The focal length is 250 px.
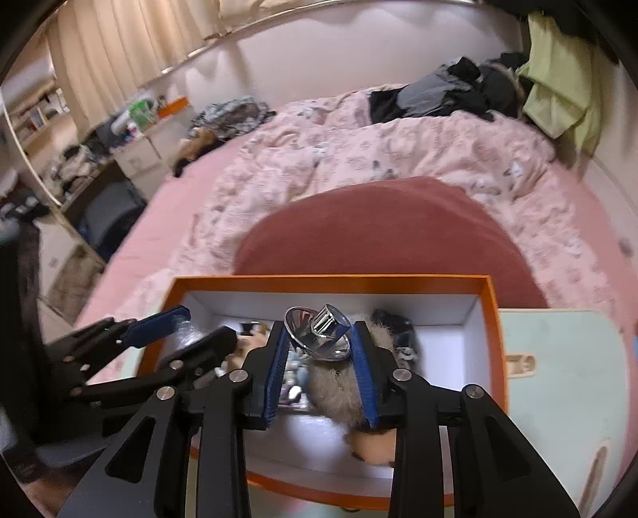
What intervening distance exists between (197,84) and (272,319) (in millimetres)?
1479

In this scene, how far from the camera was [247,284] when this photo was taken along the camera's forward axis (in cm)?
17.1

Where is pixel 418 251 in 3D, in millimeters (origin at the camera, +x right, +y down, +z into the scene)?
(86, -14, 198)

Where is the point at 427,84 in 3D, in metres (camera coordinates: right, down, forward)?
(0.399, -0.667, 0.639)

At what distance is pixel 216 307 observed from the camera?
21.3cm

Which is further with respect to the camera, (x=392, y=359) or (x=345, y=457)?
(x=345, y=457)

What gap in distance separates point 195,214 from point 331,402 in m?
0.681

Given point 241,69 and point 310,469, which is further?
point 241,69

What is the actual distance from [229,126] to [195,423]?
52.54 inches

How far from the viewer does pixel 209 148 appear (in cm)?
109.1

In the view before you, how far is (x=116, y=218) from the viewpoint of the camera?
116.7 cm

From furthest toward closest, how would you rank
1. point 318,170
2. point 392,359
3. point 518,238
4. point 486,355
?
point 318,170
point 518,238
point 486,355
point 392,359

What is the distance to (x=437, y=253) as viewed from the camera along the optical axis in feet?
0.639

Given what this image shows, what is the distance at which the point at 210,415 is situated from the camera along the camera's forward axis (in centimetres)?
5.5

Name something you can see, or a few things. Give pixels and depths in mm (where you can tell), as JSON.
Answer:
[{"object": "table", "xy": [558, 358]}, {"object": "furry pompom", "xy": [335, 386], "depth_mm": 108}]

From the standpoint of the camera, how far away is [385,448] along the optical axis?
101mm

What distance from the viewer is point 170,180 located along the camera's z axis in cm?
101.2

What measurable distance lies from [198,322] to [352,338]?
0.168 metres
